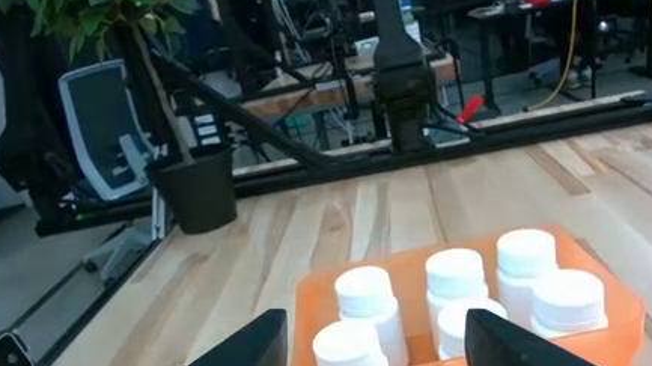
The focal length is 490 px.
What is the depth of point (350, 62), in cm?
179.9
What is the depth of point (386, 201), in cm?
63.1
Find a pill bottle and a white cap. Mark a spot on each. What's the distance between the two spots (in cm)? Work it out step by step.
Pill bottle: pixel (348, 353), depth ≈ 25.5 cm
White cap: pixel (526, 246), depth ≈ 27.5 cm
Gap in the image plane ≈ 11.5 cm
Depth gap = 27.5 - 25.5 = 2.0 cm
Straight-line distance = sqrt(gap in the image plane^2 + depth gap^2) = sqrt(11.5^2 + 2.0^2) = 11.7 cm
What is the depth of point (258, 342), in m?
0.086
